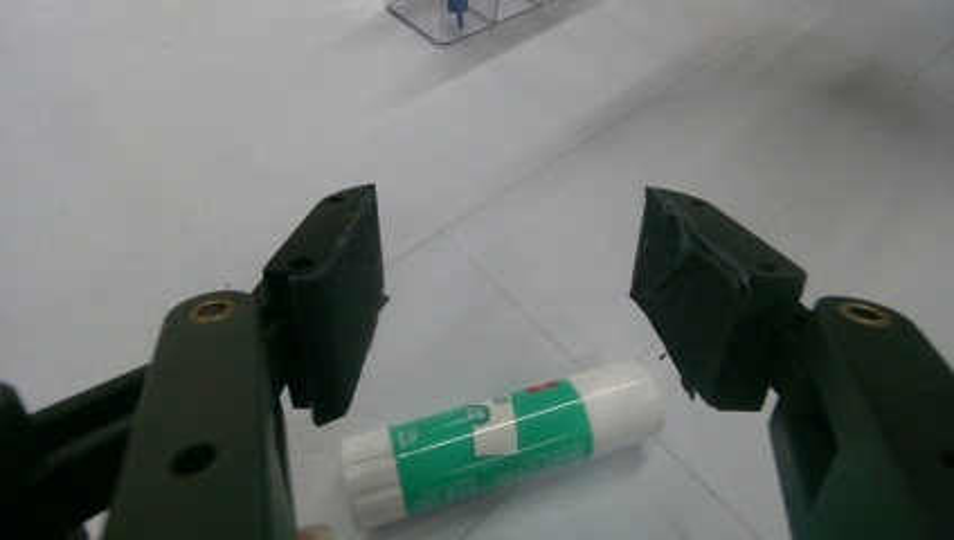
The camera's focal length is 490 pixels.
**How much jaw opening does the glue stick require?**
0.9 inches

**Looking at this picture, how long is the glue stick?**
3.7 inches

